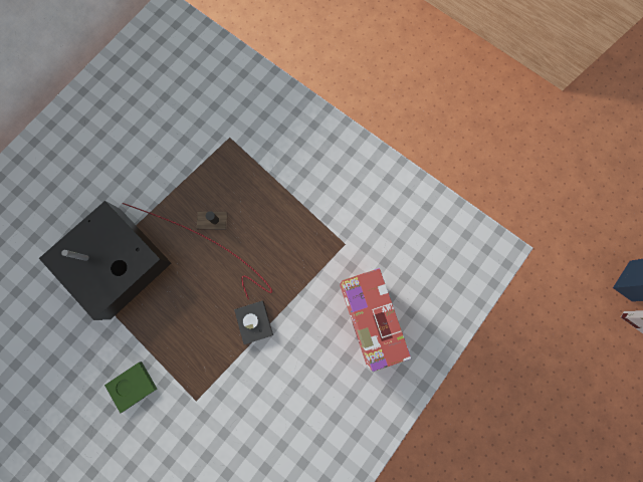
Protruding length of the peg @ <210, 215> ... 4 centimetres
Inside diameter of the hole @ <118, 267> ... 3 centimetres
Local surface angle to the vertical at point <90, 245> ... 90°
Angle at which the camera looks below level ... 79°
